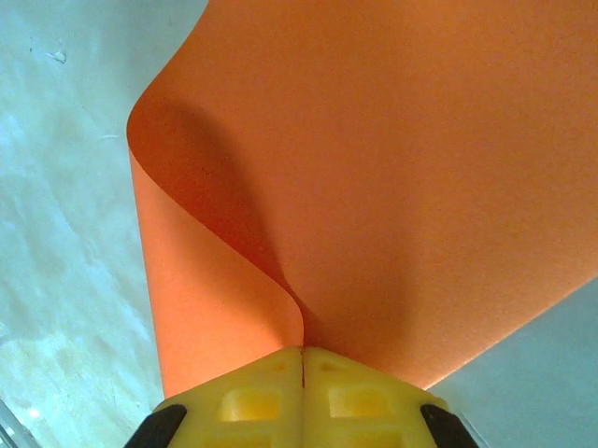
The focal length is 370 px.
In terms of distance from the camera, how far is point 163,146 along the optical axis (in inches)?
3.95

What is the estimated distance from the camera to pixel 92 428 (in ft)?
0.50

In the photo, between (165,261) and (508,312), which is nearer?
(508,312)

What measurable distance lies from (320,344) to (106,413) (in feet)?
0.35

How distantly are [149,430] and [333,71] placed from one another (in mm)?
74

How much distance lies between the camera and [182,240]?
0.10 m

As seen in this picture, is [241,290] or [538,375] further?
[241,290]

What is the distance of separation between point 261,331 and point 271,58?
0.221ft

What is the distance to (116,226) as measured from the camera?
12.0 cm

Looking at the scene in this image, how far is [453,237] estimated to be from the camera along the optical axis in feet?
0.24

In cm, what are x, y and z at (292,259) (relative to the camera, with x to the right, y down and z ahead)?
(-0.2, 0.8, 8.9)

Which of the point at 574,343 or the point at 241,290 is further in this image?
the point at 241,290

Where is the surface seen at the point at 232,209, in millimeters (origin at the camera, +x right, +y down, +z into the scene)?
(-17, -5, 94)

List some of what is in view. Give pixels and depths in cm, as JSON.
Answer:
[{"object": "sheet", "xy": [392, 159], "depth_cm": 7.5}]

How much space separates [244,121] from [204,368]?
7.2 centimetres

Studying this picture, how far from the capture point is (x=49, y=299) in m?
0.15

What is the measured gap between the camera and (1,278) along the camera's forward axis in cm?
16.3

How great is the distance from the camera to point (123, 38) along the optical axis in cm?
10.3
